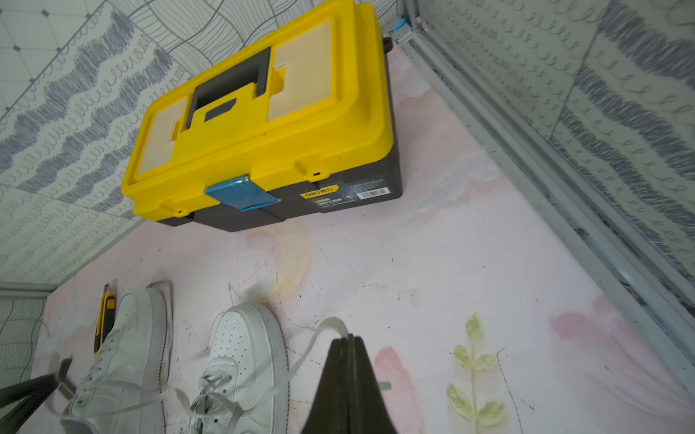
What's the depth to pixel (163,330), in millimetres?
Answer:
447
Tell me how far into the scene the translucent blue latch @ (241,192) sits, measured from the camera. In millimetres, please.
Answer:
273
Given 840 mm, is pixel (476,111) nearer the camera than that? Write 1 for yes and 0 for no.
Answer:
1
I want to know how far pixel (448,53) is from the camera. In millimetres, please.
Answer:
442
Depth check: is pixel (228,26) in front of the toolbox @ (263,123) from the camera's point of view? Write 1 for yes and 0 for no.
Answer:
0
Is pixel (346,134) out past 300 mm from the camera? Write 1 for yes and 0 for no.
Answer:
0
